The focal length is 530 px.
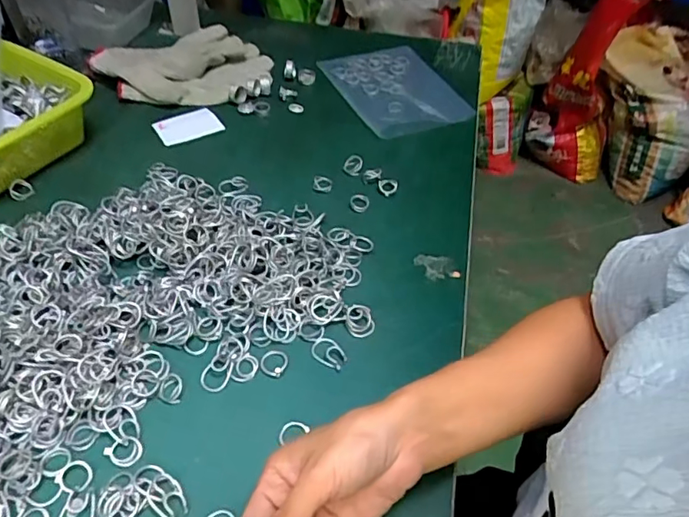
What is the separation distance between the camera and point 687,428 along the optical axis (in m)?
0.205

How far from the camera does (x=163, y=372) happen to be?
432 millimetres

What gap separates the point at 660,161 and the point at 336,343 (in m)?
1.627

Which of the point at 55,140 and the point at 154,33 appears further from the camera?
the point at 154,33

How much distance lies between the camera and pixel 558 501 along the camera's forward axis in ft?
0.780

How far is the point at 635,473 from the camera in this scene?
20.9 cm

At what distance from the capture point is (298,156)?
0.639 meters

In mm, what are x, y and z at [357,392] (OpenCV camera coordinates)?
(11, 110, 435)

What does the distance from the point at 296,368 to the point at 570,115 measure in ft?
4.861

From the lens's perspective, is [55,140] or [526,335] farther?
[55,140]

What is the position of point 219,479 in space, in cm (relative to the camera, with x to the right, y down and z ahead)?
(-8.9, 15.8, 38.3)

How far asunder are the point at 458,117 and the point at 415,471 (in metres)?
0.498

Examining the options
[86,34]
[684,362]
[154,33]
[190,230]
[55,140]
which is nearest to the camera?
[684,362]

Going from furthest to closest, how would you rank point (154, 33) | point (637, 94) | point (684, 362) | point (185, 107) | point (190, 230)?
point (637, 94) > point (154, 33) > point (185, 107) > point (190, 230) > point (684, 362)

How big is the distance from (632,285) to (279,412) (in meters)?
0.269

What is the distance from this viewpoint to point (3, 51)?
0.629 m

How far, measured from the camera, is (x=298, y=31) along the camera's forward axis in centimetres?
86.8

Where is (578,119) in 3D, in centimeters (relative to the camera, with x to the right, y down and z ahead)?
(73.8, -43.8, 165.2)

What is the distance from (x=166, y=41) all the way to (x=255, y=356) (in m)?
0.623

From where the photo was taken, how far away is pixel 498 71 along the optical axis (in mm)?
1569

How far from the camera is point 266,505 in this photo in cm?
30.5

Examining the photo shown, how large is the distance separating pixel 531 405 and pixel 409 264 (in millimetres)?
195

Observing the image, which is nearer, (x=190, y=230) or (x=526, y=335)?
(x=526, y=335)
